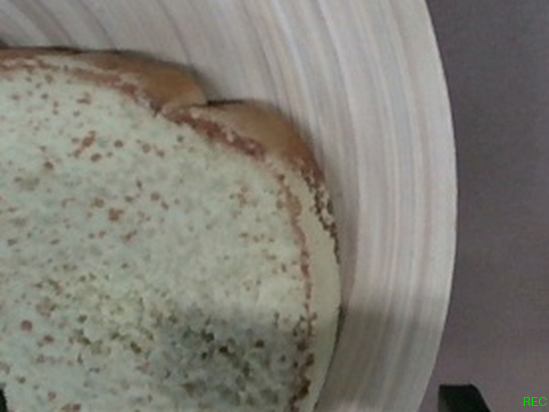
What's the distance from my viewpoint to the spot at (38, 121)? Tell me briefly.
Its depth is about 17.8 cm.
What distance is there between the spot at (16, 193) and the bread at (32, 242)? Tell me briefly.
It comes to 1.3 cm.
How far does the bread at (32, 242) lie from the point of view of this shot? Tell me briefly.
It's roughly 18.8 cm from the lens.
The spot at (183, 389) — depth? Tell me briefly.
I'd estimate 18.9 cm.
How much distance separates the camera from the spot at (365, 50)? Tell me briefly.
Looks like 16.1 cm.
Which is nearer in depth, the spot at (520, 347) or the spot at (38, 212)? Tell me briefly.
The spot at (38, 212), by the look of it.
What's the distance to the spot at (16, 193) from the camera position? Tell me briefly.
That's 18.5 cm.
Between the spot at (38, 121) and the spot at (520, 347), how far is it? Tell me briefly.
About 14.8 cm, straight-line.
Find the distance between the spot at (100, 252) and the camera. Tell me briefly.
Depth: 18.5 cm.
